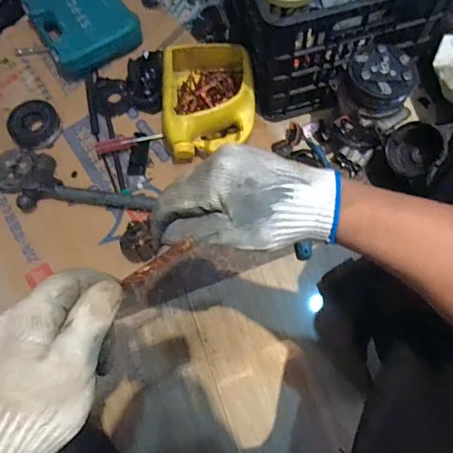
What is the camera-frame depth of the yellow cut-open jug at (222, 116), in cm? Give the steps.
Edge pixels: (191, 44), (191, 161)
Physical span parallel to the image plane ≈ 23.5 cm
Apparent span = 161 - 44 = 117 px
Focal length ≈ 420 px
Depth = focal length * physical span / apparent span = 420 * 23.5 / 117 = 84.4 cm
